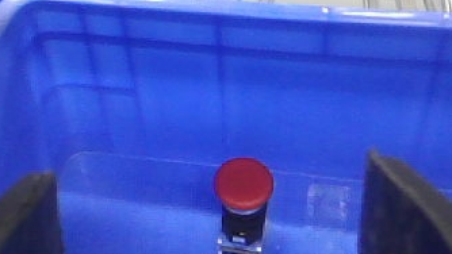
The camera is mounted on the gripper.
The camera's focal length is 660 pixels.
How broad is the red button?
around 37 millimetres
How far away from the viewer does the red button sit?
around 428 millimetres
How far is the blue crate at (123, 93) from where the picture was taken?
around 489 millimetres
